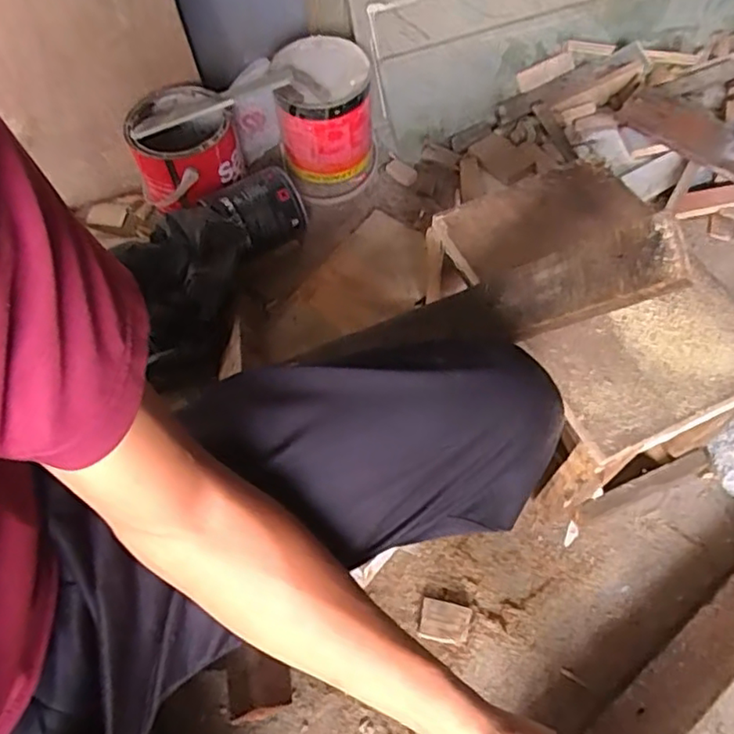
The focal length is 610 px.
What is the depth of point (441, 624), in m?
0.670
